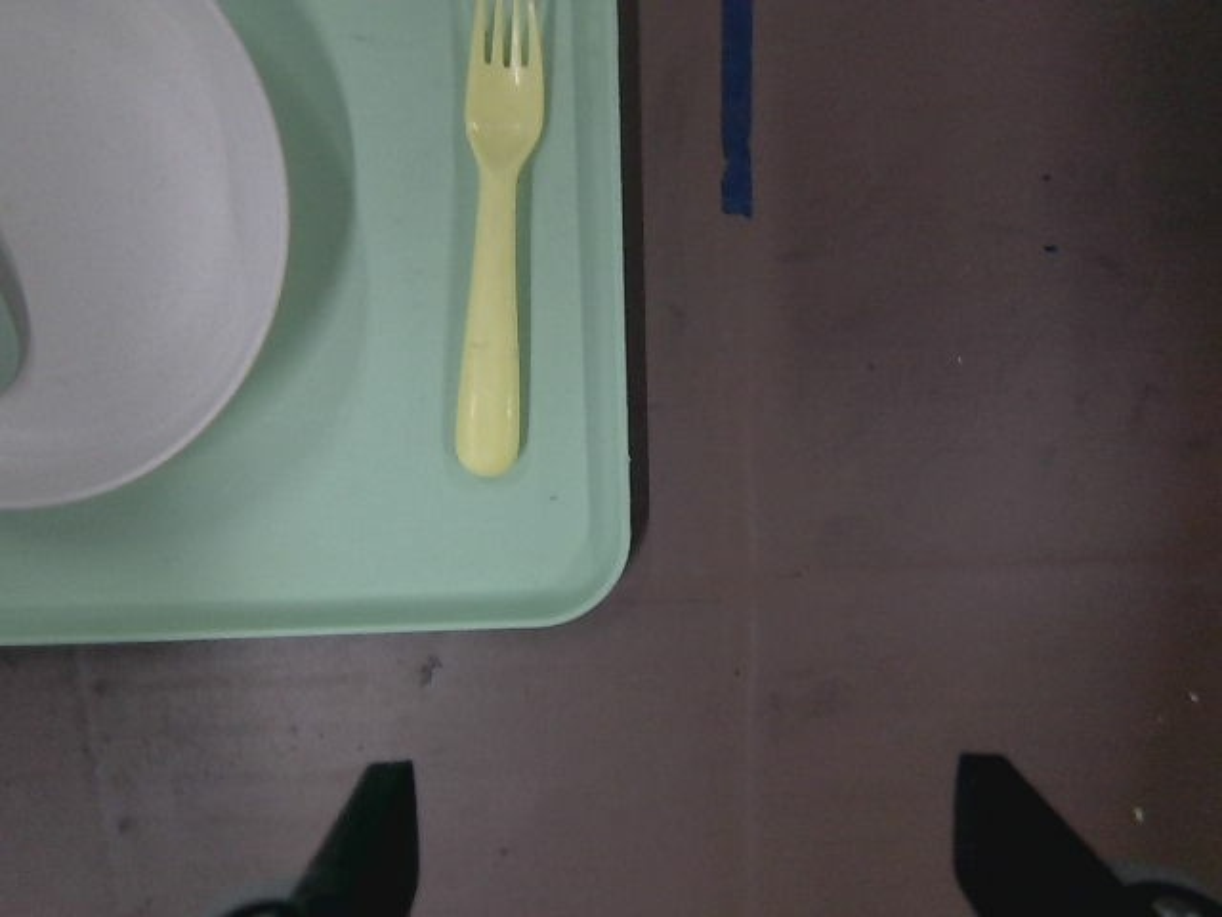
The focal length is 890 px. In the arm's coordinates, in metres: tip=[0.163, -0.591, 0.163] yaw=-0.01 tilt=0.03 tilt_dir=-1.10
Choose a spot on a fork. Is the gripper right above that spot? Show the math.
Fork: pixel (503, 81)
Where the gripper would land: (644, 559)
Gap right in the image ≈ -0.044 m
Gap up in the image ≈ 0.164 m
Image right, in the arm's axes = (cos(yaw), sin(yaw)) = (cos(-0.01), sin(-0.01)) = (1.000, -0.010)
Image up, in the arm's axes = (-sin(yaw), cos(yaw)) = (0.010, 1.000)
Move = gap right × image right + gap up × image up = -0.044 × (1.000, -0.010) + 0.164 × (0.010, 1.000) = (-0.042, 0.164) m
Target = tip + move = (0.163, -0.591) + (-0.042, 0.164) = (0.121, -0.427) m
Distance to move = √((-0.042)² + 0.164²) = 0.169 m
Lined up (within 0.02 m)? 0.169 ≥ 0.02, so no
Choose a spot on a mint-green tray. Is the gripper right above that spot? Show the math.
Mint-green tray: pixel (319, 514)
Where the gripper would land: (644, 559)
Gap right in the image ≈ -0.116 m
Gap up in the image ≈ 0.020 m
Image right, in the arm's axes = (cos(yaw), sin(yaw)) = (cos(-0.01), sin(-0.01)) = (1.000, -0.010)
Image up, in the arm's axes = (-sin(yaw), cos(yaw)) = (0.010, 1.000)
Move = gap right × image right + gap up × image up = -0.116 × (1.000, -0.010) + 0.020 × (0.010, 1.000) = (-0.116, 0.021) m
Target = tip + move = (0.163, -0.591) + (-0.116, 0.021) = (0.047, -0.570) m
Distance to move = √((-0.116)² + 0.021²) = 0.118 m
Lined up (within 0.02 m)? 0.118 ≥ 0.02, so no
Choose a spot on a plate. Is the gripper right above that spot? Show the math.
Plate: pixel (142, 163)
Where the gripper would land: (644, 559)
Gap right in the image ≈ -0.163 m
Gap up in the image ≈ 0.141 m
Image right, in the arm's axes = (cos(yaw), sin(yaw)) = (cos(-0.01), sin(-0.01)) = (1.000, -0.010)
Image up, in the arm's axes = (-sin(yaw), cos(yaw)) = (0.010, 1.000)
Move = gap right × image right + gap up × image up = -0.163 × (1.000, -0.010) + 0.141 × (0.010, 1.000) = (-0.162, 0.143) m
Target = tip + move = (0.163, -0.591) + (-0.162, 0.143) = (0.001, -0.448) m
Distance to move = √((-0.162)² + 0.143²) = 0.216 m
Lined up (within 0.02 m)? 0.216 ≥ 0.02, so no
